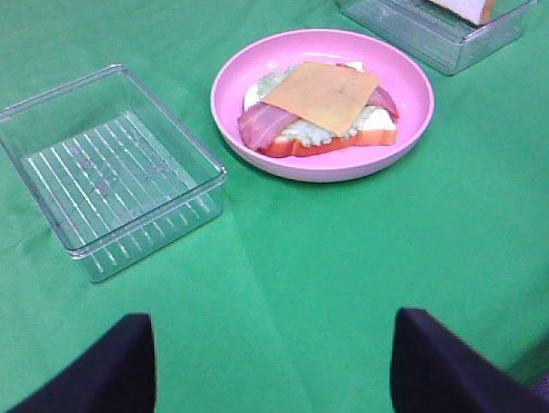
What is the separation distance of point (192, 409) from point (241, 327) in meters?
0.065

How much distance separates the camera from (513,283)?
422 millimetres

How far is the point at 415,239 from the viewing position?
1.472ft

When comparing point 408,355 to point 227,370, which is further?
point 227,370

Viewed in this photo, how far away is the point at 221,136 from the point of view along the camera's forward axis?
53.3 centimetres

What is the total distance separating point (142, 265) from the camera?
0.438 meters

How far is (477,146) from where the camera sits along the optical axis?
51.7 centimetres

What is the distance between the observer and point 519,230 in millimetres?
453

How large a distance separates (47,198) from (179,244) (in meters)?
0.134

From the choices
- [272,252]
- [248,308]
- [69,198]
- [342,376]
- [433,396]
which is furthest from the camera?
[69,198]

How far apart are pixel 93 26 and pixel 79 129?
0.195 meters

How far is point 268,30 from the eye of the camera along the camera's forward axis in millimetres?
653

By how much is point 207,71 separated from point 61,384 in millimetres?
547

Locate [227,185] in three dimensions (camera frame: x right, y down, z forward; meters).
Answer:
(-0.043, -0.019, 0.492)

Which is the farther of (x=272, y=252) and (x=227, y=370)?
(x=272, y=252)

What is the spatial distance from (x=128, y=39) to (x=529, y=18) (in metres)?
0.474

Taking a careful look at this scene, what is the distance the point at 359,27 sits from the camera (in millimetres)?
655

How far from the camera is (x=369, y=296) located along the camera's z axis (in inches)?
16.34

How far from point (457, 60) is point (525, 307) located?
0.275 metres

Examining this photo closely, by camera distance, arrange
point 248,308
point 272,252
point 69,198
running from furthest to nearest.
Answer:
point 69,198, point 272,252, point 248,308

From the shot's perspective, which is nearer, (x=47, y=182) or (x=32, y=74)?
(x=47, y=182)

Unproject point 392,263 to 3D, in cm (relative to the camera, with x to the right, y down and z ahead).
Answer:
(9.4, 4.5, 43.5)

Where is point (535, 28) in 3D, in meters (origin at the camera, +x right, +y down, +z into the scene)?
(0.300, -0.205, 0.641)
